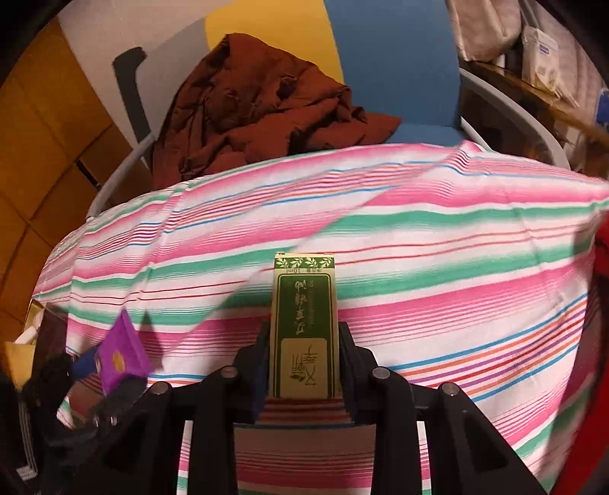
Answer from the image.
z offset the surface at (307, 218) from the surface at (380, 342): 5.6cm.
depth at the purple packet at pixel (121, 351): 11.5cm.
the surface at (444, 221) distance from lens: 14.9cm.
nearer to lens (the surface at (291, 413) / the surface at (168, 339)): The surface at (291, 413).
